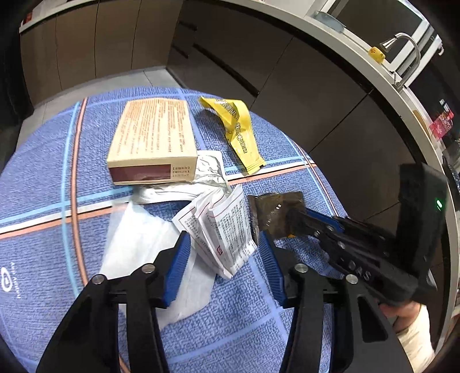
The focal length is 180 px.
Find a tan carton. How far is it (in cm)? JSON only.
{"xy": [152, 134], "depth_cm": 13.8}
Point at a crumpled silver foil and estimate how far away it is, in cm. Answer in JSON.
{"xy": [207, 169], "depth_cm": 18.3}
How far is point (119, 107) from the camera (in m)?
0.193
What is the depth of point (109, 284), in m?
0.062
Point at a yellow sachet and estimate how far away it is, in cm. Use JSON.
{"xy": [238, 129], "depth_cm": 20.1}
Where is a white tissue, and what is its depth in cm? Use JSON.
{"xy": [137, 241], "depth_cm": 12.7}
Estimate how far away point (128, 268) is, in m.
0.110
